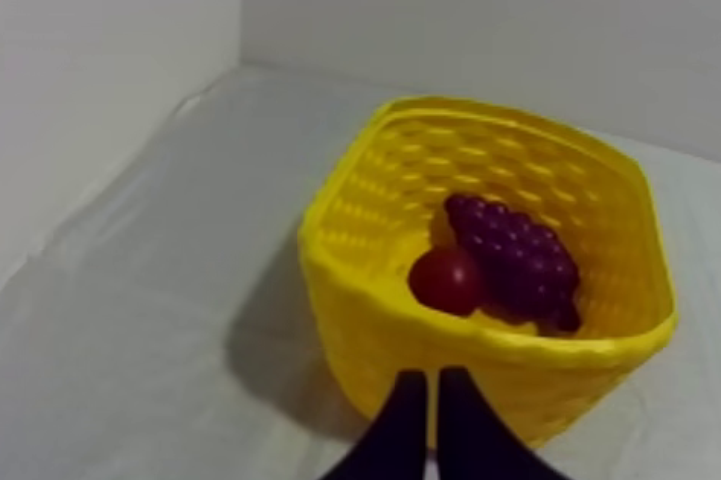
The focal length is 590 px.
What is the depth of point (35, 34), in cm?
35.8
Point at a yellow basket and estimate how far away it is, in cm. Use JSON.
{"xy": [366, 308], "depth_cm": 25.9}
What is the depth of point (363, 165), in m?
0.37
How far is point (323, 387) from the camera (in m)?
0.34
